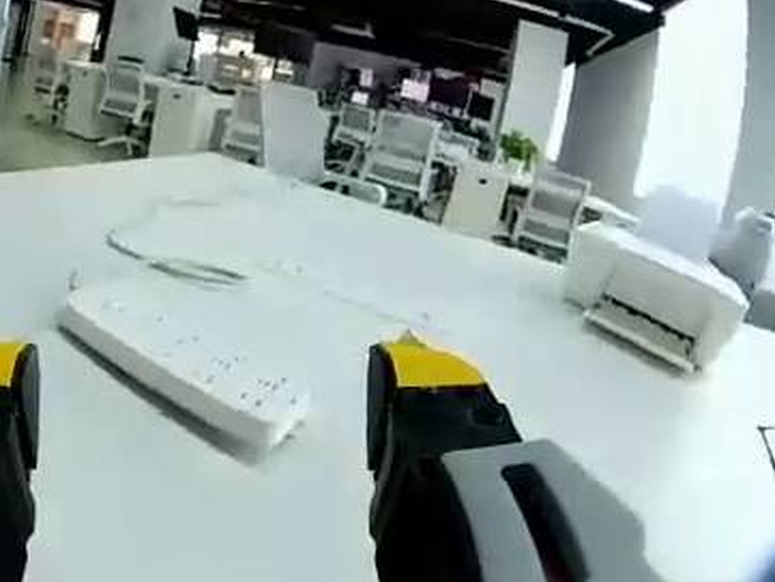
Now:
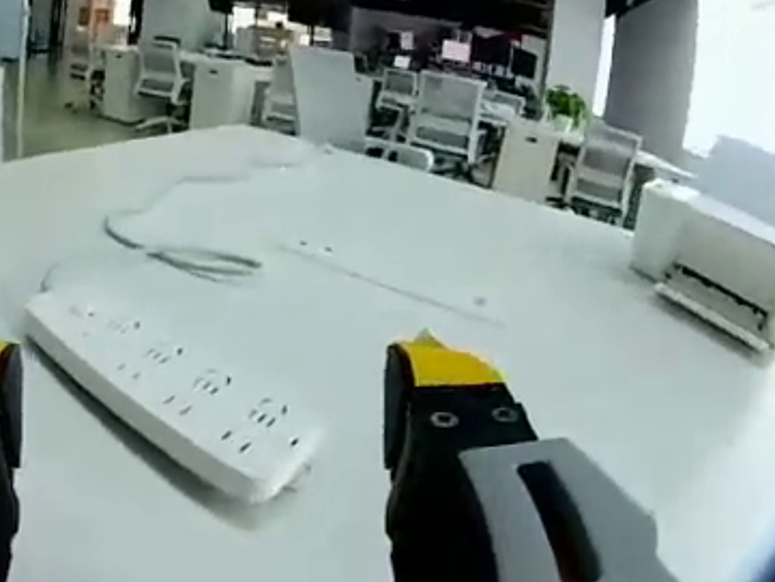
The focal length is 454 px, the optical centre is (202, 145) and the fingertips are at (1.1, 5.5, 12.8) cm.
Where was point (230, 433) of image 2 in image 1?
[246, 394]
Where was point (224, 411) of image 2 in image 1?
[238, 379]
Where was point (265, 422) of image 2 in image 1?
[270, 386]
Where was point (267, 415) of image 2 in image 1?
[271, 382]
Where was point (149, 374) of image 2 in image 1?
[176, 354]
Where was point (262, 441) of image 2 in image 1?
[270, 399]
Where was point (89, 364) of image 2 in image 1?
[127, 345]
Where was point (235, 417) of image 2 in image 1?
[247, 383]
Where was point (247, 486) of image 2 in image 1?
[263, 430]
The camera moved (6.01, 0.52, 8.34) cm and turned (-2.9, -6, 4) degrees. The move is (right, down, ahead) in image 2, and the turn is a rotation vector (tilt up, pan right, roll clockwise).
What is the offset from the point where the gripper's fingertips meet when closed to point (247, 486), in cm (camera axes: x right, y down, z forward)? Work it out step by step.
Match in image 1: (263, 430)
Lens distortion: too large to triangulate
Depth by eye ≈ 17.7 cm
Right of the camera ≈ 2.2 cm
Down from the camera ≈ 16.9 cm
From the fingertips = (right, down, depth) - fingertips = (2.2, 16.9, 17.7) - (1.1, 5.5, 12.8) = (1.1, 11.4, 4.9) cm
Is that point where the fingertips would close? no
